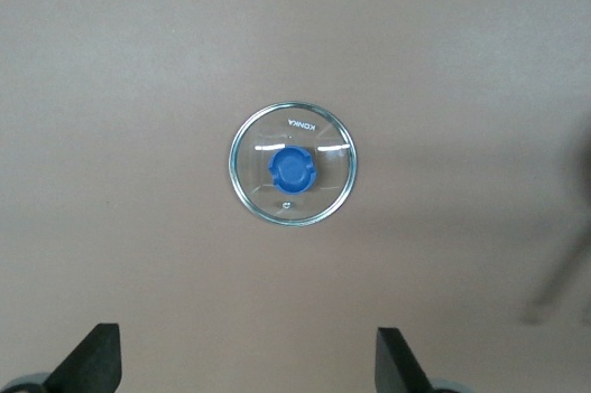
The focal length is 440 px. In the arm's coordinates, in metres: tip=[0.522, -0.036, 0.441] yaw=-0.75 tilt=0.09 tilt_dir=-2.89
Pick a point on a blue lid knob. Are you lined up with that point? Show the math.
Blue lid knob: at (291, 167)
Going straight down, the gripper lands at: (282, 188)
Gap right in the picture ≈ 0.011 m
Gap up in the picture ≈ 0.027 m
Picture right, in the arm's axes = (cos(yaw), sin(yaw)) = (cos(-0.75), sin(-0.75)) = (0.732, -0.682)
Picture up, in the arm's axes = (-sin(yaw), cos(yaw)) = (0.682, 0.732)
Move = gap right · picture right + gap up · picture up = 0.011 · (0.732, -0.682) + 0.027 · (0.682, 0.732) = (0.026, 0.012) m
New position = tip + move = (0.522, -0.036) + (0.026, 0.012) = (0.548, -0.024) m
Length of the move = √(0.026² + 0.012²) = 0.029 m
Lined up (within 0.02 m)? 0.029 ≥ 0.02, so no
